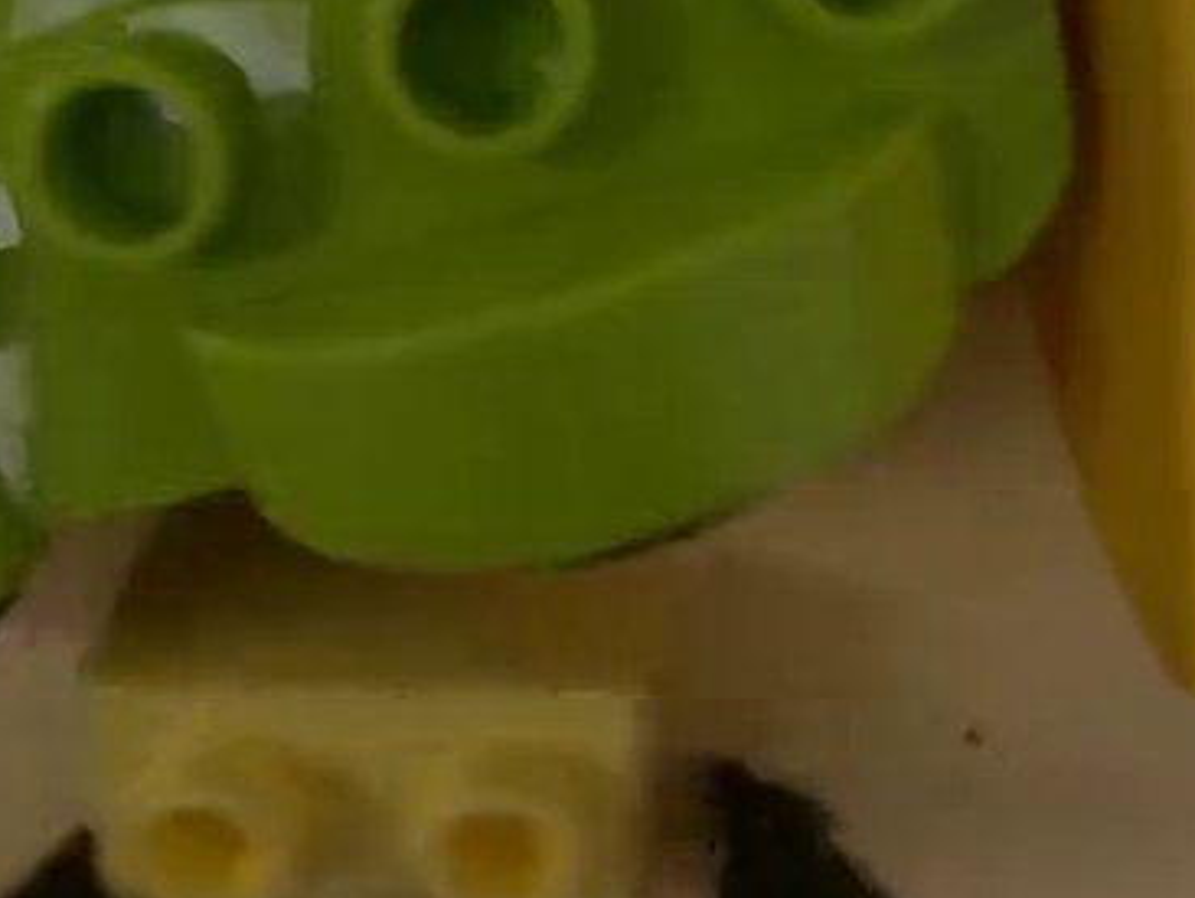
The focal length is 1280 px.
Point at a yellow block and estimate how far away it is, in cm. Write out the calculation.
Pixel: (370, 785)
Edge pixels: (95, 802), (639, 846)
Apparent span = √((639 - 95)² + (846 - 802)²) = 546 px
True span ≈ 3.1 cm
Depth = focal length × true span / apparent span = 1280 × 3.1 / 546 = 7.3 cm
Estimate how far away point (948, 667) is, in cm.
9.0
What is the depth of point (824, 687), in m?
0.092
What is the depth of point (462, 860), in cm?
7.2
